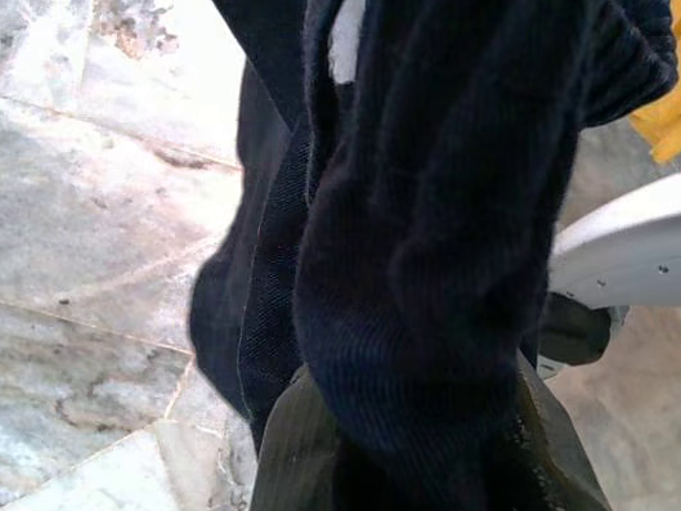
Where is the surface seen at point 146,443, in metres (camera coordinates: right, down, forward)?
(-0.251, 0.243, 0.680)

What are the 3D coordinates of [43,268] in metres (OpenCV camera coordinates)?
(-0.419, 0.018, 0.753)

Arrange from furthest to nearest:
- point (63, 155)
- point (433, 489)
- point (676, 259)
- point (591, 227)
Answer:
1. point (63, 155)
2. point (591, 227)
3. point (676, 259)
4. point (433, 489)

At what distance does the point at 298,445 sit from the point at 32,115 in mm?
964

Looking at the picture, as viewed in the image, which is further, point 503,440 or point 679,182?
point 679,182

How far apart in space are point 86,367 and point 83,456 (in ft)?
0.370

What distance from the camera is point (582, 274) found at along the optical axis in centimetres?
40.4

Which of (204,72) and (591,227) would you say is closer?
(591,227)

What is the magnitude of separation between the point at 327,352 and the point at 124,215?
32.25 inches

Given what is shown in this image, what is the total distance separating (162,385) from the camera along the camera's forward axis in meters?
0.713

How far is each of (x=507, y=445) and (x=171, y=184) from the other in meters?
0.850

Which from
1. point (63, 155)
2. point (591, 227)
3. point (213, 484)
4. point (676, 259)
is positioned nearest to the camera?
point (676, 259)

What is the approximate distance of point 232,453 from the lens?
0.692m

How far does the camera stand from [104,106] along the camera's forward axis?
889 millimetres

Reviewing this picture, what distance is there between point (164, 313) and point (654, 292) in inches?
24.41

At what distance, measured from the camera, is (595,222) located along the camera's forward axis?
394 millimetres

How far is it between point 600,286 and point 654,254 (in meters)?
0.059

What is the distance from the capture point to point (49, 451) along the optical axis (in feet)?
2.160

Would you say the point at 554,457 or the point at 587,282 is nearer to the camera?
the point at 554,457

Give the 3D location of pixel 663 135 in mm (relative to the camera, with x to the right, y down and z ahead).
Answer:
(583, -216, 913)

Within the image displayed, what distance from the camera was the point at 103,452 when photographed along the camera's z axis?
668 millimetres

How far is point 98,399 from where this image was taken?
2.271 feet

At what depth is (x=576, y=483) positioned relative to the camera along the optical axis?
57mm
